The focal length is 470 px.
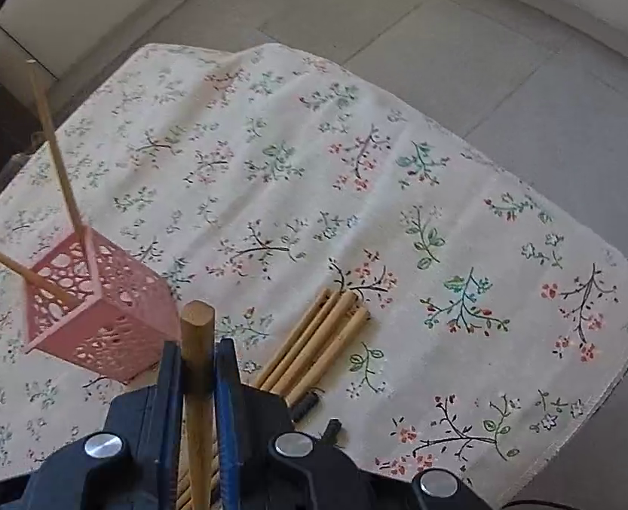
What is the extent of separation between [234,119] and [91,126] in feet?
0.765

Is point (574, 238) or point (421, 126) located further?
point (421, 126)

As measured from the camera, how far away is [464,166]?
1.062ft

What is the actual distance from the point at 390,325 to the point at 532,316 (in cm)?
9.2

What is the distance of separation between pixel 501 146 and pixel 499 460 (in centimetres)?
50.3

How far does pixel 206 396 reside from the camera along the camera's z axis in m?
0.121

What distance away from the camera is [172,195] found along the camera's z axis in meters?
0.428

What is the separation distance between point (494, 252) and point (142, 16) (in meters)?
1.275

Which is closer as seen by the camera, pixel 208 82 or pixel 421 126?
pixel 421 126

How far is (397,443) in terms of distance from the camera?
256mm

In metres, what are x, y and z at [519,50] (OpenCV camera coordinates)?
(0.368, -0.332, 0.684)

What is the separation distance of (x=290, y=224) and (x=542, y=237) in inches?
7.43

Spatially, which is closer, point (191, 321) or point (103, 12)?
point (191, 321)

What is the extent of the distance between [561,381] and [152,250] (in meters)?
0.348

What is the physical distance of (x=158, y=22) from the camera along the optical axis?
47.69 inches

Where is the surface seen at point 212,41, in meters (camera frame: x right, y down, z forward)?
(-0.229, -0.529, 1.045)

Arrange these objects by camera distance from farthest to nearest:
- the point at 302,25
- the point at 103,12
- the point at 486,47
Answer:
the point at 103,12
the point at 302,25
the point at 486,47

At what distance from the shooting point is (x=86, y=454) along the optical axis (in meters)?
0.066

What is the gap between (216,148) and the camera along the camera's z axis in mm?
436

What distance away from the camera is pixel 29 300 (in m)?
0.290

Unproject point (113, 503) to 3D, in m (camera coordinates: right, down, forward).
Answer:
(-0.030, 0.041, 0.063)

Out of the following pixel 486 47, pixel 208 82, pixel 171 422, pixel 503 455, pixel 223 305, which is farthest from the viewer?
pixel 486 47

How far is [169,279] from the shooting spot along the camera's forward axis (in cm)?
38.1
